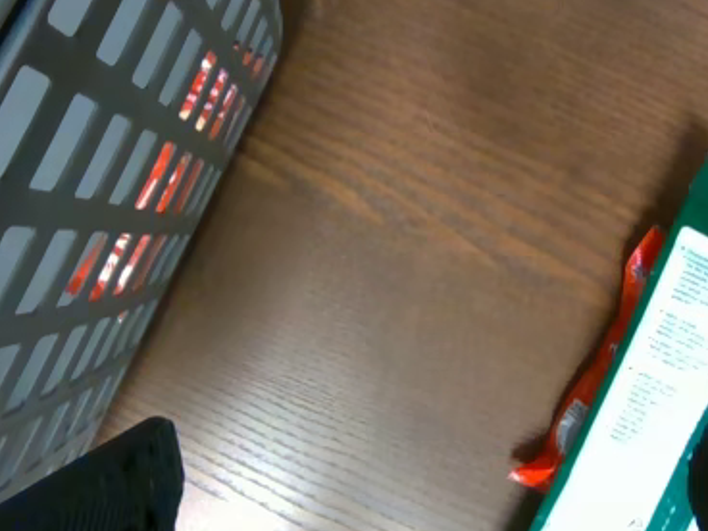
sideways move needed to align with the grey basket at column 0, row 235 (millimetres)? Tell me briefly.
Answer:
101mm left, more or less.
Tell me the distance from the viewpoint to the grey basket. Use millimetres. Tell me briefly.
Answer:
I'd say 147mm.
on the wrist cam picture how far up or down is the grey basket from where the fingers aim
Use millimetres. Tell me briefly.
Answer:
7mm up relative to the gripper axis.
